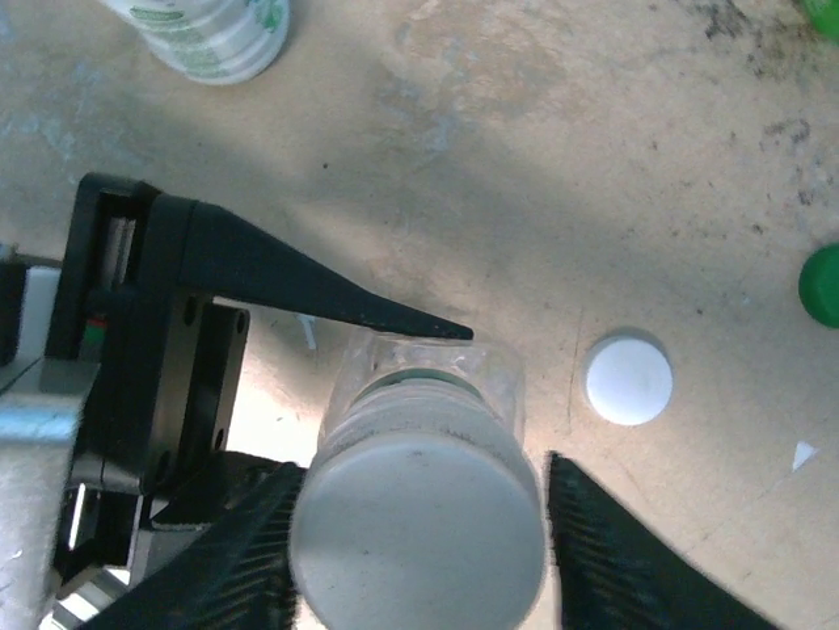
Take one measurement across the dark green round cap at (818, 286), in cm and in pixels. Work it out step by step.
Physical span ~ 3.2 cm
Endpoints: (818, 251), (818, 320)
Span in pixels = 320 - 251 = 69 px
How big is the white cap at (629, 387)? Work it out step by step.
Physical span ~ 4.0 cm
Endpoints: (629, 336), (629, 425)
Span in pixels = 425 - 336 = 89 px
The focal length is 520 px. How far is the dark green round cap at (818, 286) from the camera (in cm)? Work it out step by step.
Distance = focal length * physical span / span in pixels = 520 * 3.2 / 69 = 24.1 cm
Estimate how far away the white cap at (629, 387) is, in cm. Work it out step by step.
Distance = focal length * physical span / span in pixels = 520 * 4.0 / 89 = 23.4 cm
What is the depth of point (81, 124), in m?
0.25
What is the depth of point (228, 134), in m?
0.25
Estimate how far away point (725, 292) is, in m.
0.24
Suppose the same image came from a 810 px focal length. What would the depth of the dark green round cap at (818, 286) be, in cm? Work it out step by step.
Distance = focal length * physical span / span in pixels = 810 * 3.2 / 69 = 37.6 cm
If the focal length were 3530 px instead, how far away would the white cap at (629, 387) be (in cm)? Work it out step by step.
Distance = focal length * physical span / span in pixels = 3530 * 4.0 / 89 = 158.7 cm
